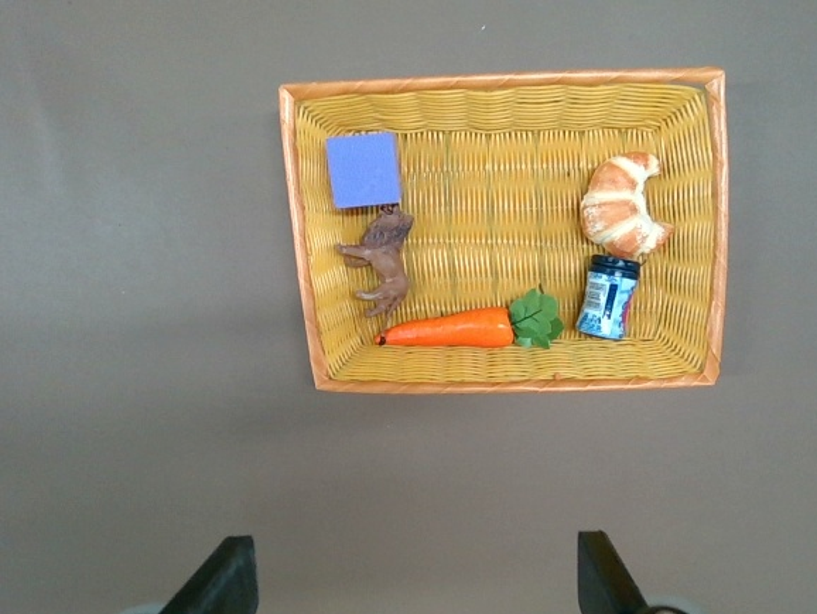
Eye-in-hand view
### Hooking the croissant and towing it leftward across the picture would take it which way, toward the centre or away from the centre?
Toward the centre

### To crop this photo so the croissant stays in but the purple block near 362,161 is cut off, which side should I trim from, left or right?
Left

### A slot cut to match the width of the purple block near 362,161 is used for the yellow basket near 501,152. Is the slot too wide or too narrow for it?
Too narrow

